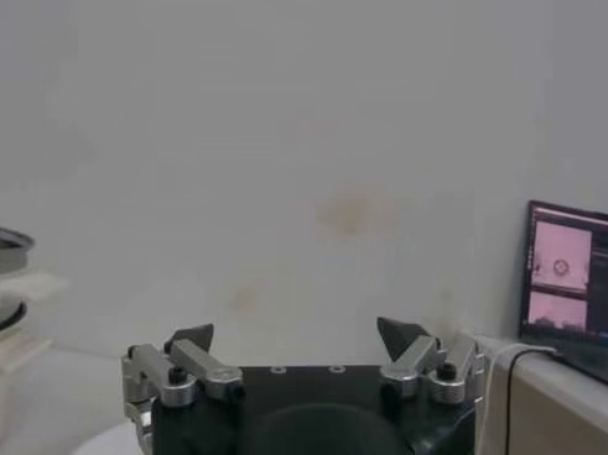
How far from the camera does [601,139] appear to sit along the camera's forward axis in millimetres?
755

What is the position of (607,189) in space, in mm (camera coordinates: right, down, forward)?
(540, -67, 761)

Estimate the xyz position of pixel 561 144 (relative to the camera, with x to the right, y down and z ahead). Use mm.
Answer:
(452, -147, 746)

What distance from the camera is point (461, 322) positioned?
0.74m

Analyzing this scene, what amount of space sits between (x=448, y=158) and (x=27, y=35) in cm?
73.7

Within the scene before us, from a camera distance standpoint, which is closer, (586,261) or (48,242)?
(48,242)

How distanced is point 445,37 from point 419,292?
438 millimetres

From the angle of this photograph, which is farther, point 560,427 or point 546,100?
point 546,100

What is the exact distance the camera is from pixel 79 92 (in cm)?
66.4

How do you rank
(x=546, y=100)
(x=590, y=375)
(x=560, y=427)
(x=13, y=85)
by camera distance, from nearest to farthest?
(x=560, y=427) → (x=590, y=375) → (x=13, y=85) → (x=546, y=100)

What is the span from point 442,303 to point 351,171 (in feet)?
0.94

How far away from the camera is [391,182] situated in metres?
0.71

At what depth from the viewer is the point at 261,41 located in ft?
2.23

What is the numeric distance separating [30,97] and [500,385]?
84.8 centimetres

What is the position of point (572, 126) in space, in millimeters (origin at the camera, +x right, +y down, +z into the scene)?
(471, -177, 747)

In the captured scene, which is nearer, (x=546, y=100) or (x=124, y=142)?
(x=124, y=142)

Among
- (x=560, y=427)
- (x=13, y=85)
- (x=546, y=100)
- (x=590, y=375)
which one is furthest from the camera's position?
(x=546, y=100)

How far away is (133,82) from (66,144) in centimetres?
15.4

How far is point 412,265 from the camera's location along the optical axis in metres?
0.73

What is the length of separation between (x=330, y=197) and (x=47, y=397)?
0.51m

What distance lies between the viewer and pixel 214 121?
67.7cm

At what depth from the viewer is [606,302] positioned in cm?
73.2

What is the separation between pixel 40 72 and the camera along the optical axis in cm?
66.0
